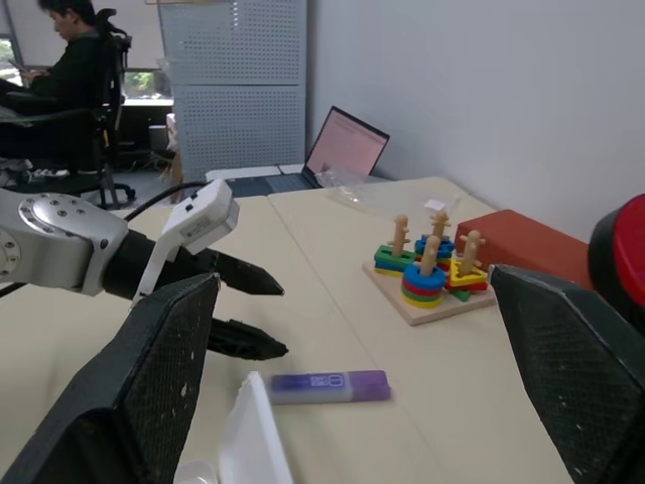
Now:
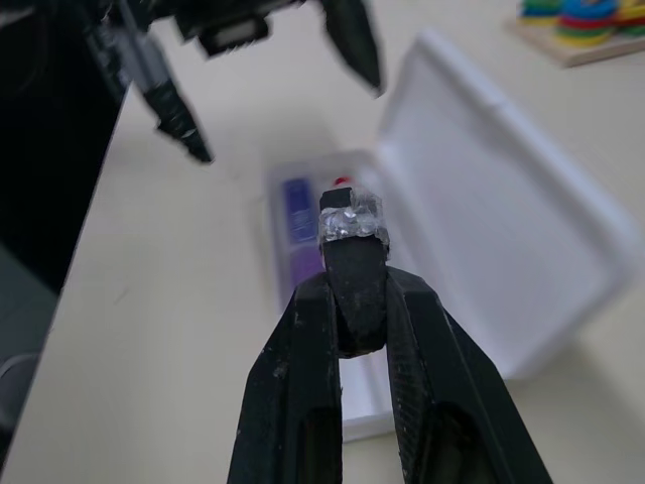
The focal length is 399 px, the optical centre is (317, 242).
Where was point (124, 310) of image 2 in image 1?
out of view
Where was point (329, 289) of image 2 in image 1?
on the gripper
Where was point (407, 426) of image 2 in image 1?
on the gripper
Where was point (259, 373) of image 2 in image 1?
on the gripper
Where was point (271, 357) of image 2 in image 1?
on the gripper
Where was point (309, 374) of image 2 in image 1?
on the gripper
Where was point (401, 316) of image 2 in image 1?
on the gripper
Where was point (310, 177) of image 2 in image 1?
out of view
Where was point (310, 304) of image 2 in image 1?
on the gripper
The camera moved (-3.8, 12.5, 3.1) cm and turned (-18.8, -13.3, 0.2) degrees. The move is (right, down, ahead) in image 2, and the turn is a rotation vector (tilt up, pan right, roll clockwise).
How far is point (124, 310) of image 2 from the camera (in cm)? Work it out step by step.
Same point in image 1: out of view, so can't triangulate
Estimated depth ≈ 23.5 cm
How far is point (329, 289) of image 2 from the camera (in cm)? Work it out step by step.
Same point in image 1: it moves with the camera, so can't triangulate
Estimated depth ≈ 8.3 cm
